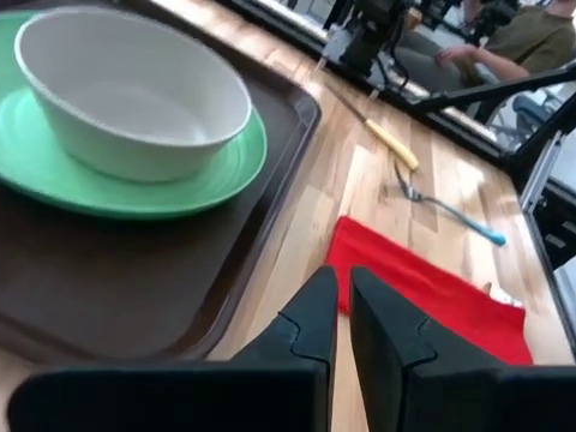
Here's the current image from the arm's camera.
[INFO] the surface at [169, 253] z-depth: 29.5 centimetres
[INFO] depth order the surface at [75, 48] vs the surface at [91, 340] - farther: the surface at [75, 48]
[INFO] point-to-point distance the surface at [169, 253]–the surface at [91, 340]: 8.1 centimetres
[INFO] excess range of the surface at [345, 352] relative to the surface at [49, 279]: 5.4 centimetres
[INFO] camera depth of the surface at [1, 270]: 24.1 centimetres
